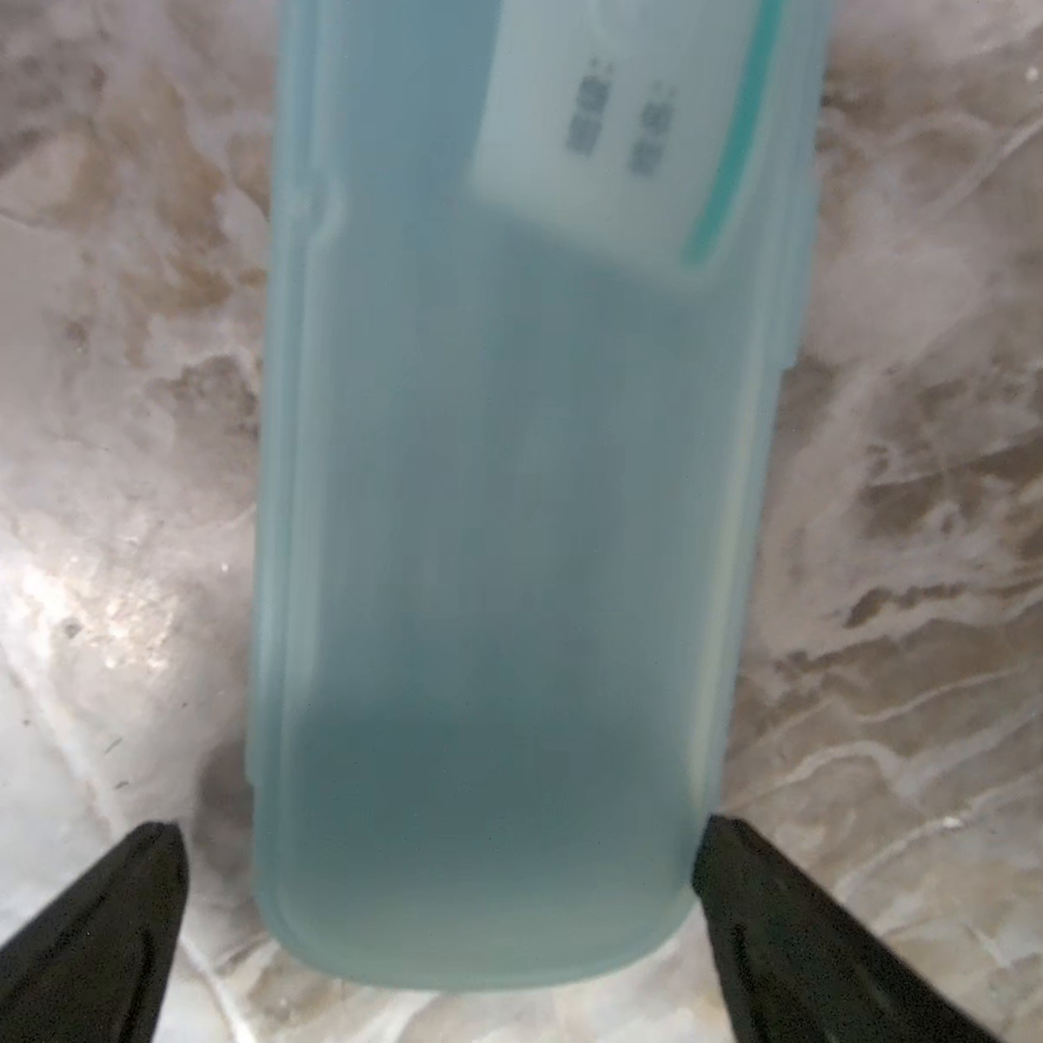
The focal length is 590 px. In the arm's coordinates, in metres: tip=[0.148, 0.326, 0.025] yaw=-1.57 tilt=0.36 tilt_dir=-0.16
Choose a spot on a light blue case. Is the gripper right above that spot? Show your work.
Light blue case: pixel (548, 189)
Going straight down, the gripper lands at: (445, 804)
Gap right in the picture: about 0.015 m
Gap up in the picture: about 0.100 m
Picture right, in the arm's axes = (cos(yaw), sin(yaw)) = (cos(-1.57), sin(-1.57)) = (0.001, -1.000)
Picture up, in the arm's axes = (-sin(yaw), cos(yaw)) = (1.000, 0.001)
Move = gap right * picture right + gap up * picture up = 0.015 * (0.001, -1.000) + 0.100 * (1.000, 0.001) = (0.100, -0.015) m
New position = tip + move = (0.148, 0.326) + (0.100, -0.015) = (0.248, 0.311) m
Length of the move = sqrt(0.100^2 + (-0.015)^2) = 0.101 m
Lined up (within 0.02 m)? 0.101 >= 0.02, so no
